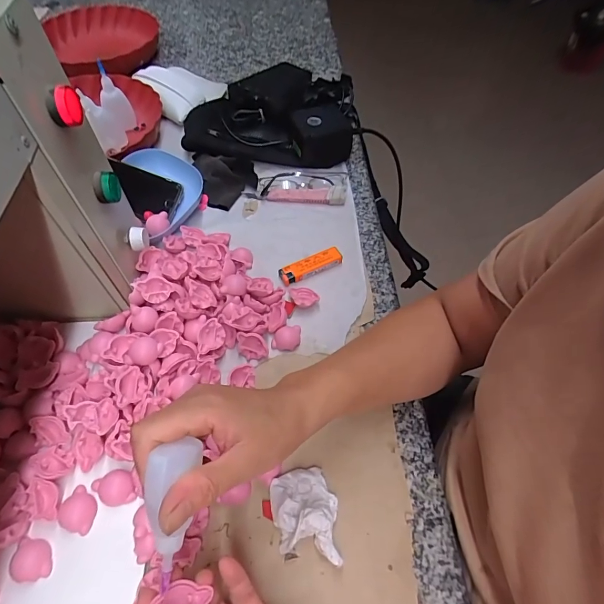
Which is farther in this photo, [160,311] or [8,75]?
[160,311]

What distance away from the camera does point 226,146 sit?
0.579 metres

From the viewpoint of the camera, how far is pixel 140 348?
1.231ft

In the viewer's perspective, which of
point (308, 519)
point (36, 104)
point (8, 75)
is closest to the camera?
point (8, 75)

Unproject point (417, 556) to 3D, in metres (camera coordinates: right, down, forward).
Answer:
(0.096, 0.213, 0.320)

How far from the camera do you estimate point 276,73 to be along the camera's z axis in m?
0.694

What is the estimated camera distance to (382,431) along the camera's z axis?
0.375 m

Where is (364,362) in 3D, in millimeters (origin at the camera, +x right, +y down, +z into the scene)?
(53, 51, 322)

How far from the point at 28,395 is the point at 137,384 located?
0.340 ft

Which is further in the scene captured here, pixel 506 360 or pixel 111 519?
pixel 111 519

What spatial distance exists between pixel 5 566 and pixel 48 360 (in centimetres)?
17.2

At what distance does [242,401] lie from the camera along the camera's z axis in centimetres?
24.8

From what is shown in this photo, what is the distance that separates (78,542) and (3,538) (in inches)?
2.14

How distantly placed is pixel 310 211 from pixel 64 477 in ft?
1.354

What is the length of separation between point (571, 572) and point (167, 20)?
121.4 cm

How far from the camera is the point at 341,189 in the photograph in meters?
0.539

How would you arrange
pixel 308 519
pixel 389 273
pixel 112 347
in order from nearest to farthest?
1. pixel 308 519
2. pixel 112 347
3. pixel 389 273

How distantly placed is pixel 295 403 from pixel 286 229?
30.9 cm

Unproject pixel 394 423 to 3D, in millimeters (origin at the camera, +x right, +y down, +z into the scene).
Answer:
(92, 121, 379)

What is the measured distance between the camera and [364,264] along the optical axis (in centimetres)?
48.4

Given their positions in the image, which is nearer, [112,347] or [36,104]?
[36,104]

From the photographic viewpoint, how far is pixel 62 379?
37.8 cm

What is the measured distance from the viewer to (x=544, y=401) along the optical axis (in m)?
0.249
